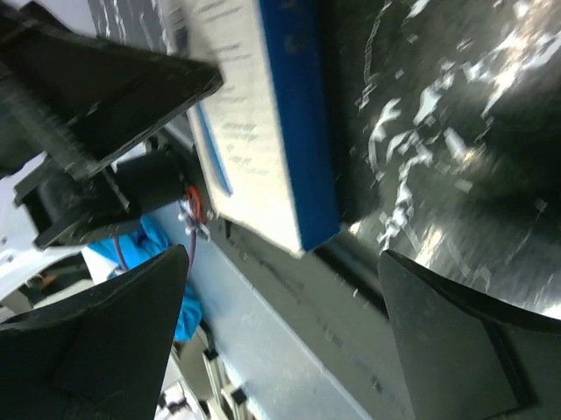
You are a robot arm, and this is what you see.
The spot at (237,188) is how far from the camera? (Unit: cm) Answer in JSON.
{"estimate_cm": 22.3}
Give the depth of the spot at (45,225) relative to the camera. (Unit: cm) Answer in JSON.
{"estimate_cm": 30.6}
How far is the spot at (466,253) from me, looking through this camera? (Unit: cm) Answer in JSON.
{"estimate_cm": 15.0}
